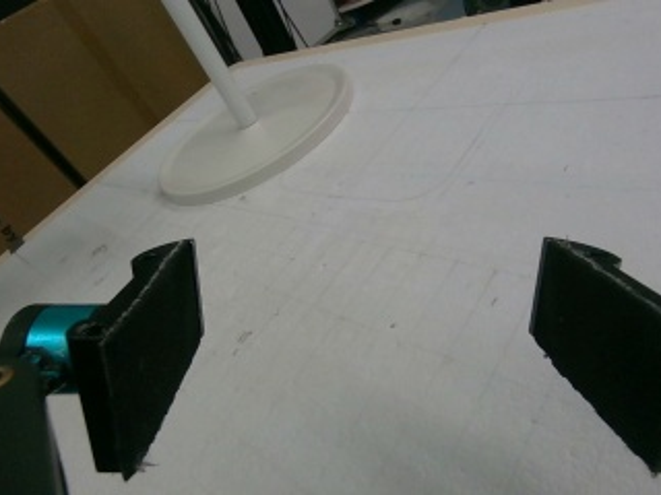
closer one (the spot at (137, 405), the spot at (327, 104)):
spot at (137, 405)
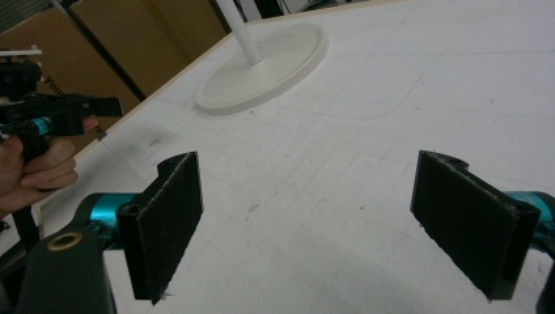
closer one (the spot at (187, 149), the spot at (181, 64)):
spot at (187, 149)
